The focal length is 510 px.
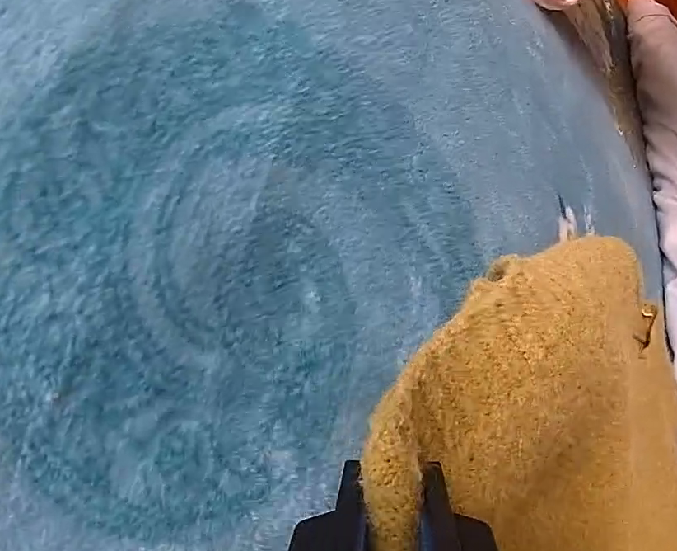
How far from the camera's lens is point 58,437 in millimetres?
77

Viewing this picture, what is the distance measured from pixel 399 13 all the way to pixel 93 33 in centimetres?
13.8

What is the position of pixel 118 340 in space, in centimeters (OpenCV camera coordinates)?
(-4.2, 1.1, 9.0)

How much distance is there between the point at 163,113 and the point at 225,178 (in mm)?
22

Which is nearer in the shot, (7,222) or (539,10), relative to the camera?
(7,222)

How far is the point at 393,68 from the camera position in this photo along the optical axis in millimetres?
180

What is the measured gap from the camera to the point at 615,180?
39.8 cm

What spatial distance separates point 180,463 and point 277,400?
1.13 inches

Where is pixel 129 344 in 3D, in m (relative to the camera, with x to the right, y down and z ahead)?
(-0.041, 0.012, 0.092)

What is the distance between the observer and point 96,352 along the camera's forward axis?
0.087 meters

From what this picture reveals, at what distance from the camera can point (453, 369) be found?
128 millimetres

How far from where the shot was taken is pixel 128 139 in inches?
3.92

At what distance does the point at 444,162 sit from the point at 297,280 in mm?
94

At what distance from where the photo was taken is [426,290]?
0.540 feet

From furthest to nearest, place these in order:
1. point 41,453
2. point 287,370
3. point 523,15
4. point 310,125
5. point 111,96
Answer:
1. point 523,15
2. point 310,125
3. point 287,370
4. point 111,96
5. point 41,453

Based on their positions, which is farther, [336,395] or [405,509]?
[336,395]

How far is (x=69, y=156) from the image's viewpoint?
0.294 ft

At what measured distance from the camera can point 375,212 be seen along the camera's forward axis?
0.155 m

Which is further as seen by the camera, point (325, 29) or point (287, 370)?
point (325, 29)

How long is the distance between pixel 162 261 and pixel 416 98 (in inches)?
4.97

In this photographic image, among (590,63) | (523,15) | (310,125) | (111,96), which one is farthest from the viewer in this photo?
(590,63)

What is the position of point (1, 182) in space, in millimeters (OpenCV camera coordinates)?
(-63, -19, 78)

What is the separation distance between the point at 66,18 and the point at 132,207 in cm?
4.9
